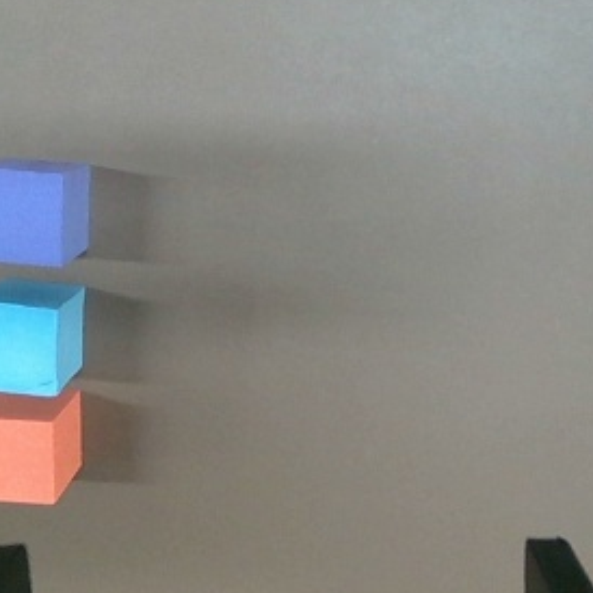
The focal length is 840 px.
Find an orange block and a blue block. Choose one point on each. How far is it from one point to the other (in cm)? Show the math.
Orange block: pixel (22, 442), depth ≈ 55.8 cm
Blue block: pixel (22, 321), depth ≈ 54.0 cm
Difference across the image ≈ 8.3 cm
Depth difference = 55.8 − 54.0 = 1.8 cm
Distance = √(difference across the image² + depth difference²) = √(8.3² + 1.8²) = 8.5 cm
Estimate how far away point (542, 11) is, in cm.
54.6
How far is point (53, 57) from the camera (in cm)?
56.3
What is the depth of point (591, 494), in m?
0.619
